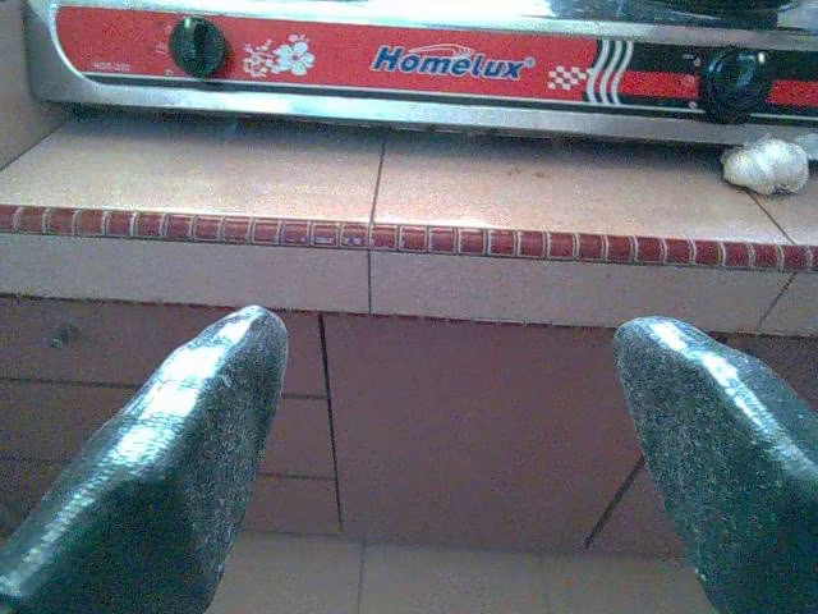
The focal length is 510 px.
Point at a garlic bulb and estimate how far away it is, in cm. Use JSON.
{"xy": [764, 163], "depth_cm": 37.1}
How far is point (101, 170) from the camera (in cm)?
37.2
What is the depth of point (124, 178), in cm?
36.6
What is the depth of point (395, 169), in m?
0.39
